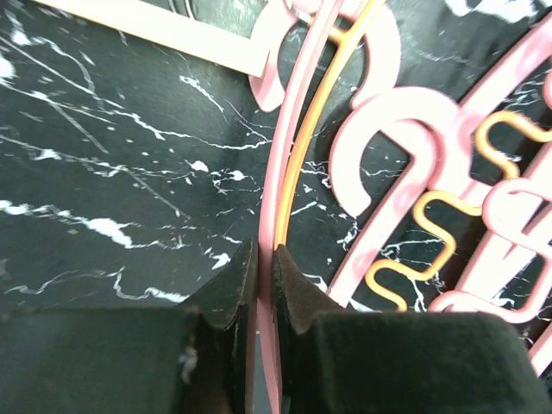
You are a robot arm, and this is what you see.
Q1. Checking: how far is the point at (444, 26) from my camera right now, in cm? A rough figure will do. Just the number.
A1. 17

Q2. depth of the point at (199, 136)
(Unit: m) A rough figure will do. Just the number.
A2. 0.19

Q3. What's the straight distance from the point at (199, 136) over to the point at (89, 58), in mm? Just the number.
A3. 67

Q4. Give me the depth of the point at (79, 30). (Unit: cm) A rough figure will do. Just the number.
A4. 17

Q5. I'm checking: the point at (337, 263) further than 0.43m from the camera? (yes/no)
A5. no

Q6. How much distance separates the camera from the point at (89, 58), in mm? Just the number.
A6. 170

